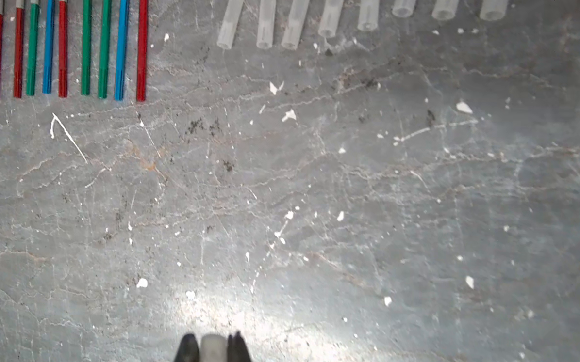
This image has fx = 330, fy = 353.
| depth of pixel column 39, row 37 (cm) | 29.9 |
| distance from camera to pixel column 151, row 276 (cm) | 28.8 |
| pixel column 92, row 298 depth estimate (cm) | 30.3 |
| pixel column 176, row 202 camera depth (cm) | 28.0 |
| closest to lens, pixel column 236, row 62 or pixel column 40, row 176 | pixel column 236, row 62 |
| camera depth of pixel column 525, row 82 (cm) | 23.5 |
